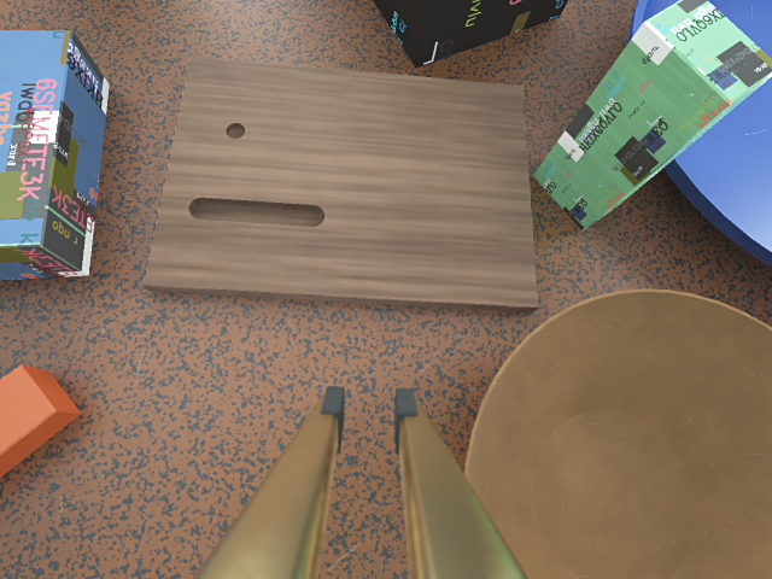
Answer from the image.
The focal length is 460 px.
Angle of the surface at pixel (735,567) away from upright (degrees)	48 degrees
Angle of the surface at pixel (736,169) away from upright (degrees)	90 degrees
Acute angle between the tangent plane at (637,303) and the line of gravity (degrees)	27 degrees
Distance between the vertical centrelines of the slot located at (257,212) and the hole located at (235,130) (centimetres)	5 cm
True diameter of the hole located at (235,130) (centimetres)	1 cm
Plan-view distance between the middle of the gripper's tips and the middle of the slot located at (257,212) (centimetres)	11 cm
